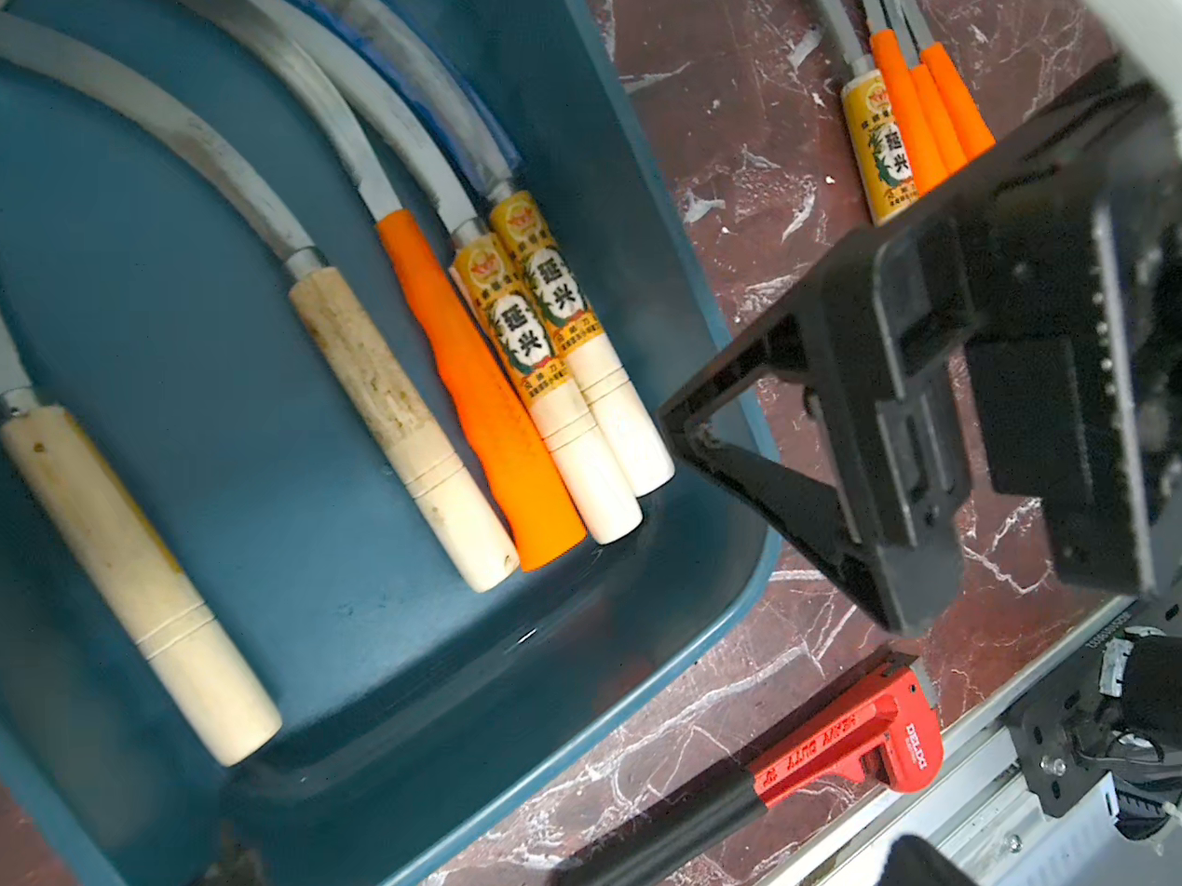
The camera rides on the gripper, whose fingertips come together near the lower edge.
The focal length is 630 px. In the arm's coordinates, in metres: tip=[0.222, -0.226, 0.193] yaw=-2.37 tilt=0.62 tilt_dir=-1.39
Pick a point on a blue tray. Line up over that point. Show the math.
Blue tray: pixel (442, 691)
Going straight down, the gripper lands at: (416, 657)
Error right in the picture ≈ 0.010 m
Error up in the picture ≈ -0.013 m
Picture right, in the arm's axes = (cos(yaw), sin(yaw)) = (cos(-2.37), sin(-2.37)) = (-0.717, -0.697)
Picture up, in the arm's axes = (-sin(yaw), cos(yaw)) = (0.697, -0.717)
Move = error right × picture right + error up × picture up = 0.010 × (-0.717, -0.697) + (-0.013) × (0.697, -0.717) = (-0.016, 0.002) m
Goal = tip + move = (0.222, -0.226) + (-0.016, 0.002) = (0.206, -0.224) m
Distance to move = √((-0.016)² + 0.002²) = 0.016 m
Lined up before moving (within 0.02 m)? 0.016 < 0.02, so yes
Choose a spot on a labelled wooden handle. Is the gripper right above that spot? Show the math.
Labelled wooden handle: pixel (169, 622)
Going straight down, the gripper lands at: (416, 657)
Error right in the picture ≈ -0.083 m
Error up in the picture ≈ 0.021 m
Picture right, in the arm's axes = (cos(yaw), sin(yaw)) = (cos(-2.37), sin(-2.37)) = (-0.717, -0.697)
Picture up, in the arm's axes = (-sin(yaw), cos(yaw)) = (0.697, -0.717)
Move = error right × picture right + error up × picture up = -0.083 × (-0.717, -0.697) + 0.021 × (0.697, -0.717) = (0.074, 0.043) m
Goal = tip + move = (0.222, -0.226) + (0.074, 0.043) = (0.296, -0.183) m
Distance to move = √(0.074² + 0.043²) = 0.086 m
Lined up (within 0.02 m)? 0.086 ≥ 0.02, so no
